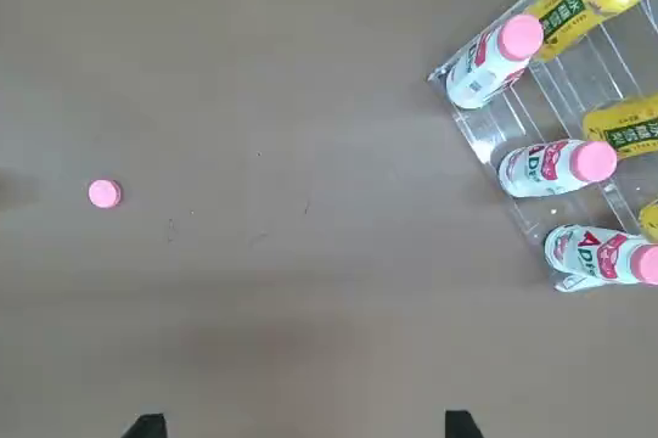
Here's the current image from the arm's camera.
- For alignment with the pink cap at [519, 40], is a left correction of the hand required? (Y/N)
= N
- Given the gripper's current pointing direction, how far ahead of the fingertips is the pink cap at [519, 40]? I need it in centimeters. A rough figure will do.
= 32
